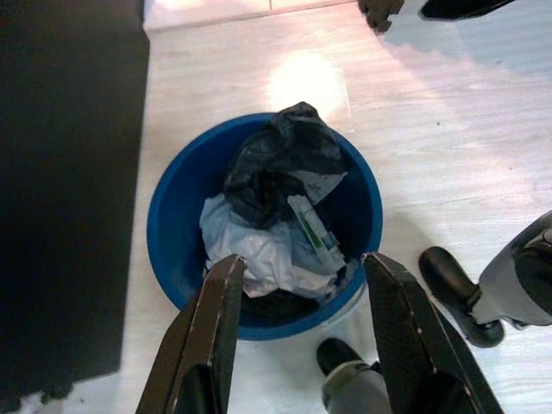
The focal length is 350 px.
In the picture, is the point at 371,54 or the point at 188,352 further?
the point at 371,54

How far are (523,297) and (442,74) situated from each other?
1.954 feet

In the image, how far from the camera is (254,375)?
620mm

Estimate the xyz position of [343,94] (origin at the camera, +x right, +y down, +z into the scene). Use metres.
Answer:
(0.147, -0.257, 0.811)

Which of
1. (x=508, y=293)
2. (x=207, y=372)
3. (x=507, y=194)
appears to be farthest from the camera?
(x=507, y=194)

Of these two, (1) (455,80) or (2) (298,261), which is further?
(1) (455,80)

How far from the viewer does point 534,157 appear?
0.726m

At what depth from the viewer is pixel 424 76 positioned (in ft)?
2.672

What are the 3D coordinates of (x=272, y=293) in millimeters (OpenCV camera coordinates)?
(-9, 130, 537)

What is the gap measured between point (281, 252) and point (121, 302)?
344mm

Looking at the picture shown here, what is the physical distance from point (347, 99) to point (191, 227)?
47.4 cm

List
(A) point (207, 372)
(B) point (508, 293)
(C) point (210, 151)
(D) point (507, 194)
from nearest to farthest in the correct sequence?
(A) point (207, 372)
(B) point (508, 293)
(C) point (210, 151)
(D) point (507, 194)

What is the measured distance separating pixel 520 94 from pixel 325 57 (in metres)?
0.441

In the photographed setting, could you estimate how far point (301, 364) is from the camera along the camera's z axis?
2.041 ft

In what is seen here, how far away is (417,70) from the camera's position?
0.821 meters

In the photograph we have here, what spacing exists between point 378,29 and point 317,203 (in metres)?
0.528

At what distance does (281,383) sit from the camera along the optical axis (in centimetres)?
61.3

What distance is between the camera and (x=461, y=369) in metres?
0.067

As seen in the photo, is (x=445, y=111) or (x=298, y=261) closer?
(x=298, y=261)

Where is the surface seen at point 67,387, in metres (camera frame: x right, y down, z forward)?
(-0.373, 0.318, 0.628)

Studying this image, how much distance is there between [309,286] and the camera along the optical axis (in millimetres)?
513

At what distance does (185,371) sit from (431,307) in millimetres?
54

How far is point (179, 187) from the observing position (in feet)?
1.635
